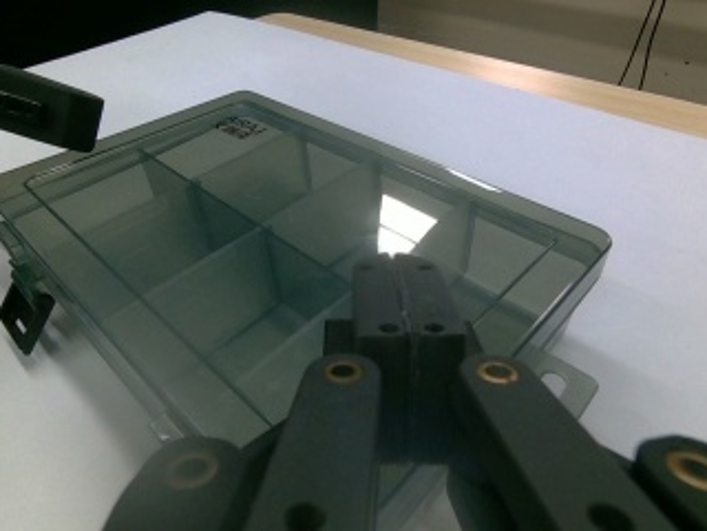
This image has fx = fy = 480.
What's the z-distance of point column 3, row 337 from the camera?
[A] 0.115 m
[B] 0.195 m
[B] 0.195 m
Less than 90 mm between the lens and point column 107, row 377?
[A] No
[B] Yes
[A] No
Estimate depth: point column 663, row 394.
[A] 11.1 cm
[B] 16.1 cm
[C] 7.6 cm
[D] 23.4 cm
[B] 16.1 cm
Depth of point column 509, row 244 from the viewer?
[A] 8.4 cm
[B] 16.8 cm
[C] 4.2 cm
[B] 16.8 cm
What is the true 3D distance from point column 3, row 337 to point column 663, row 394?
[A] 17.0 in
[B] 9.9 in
[B] 9.9 in
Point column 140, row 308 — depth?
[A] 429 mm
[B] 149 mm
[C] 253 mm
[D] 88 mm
[B] 149 mm
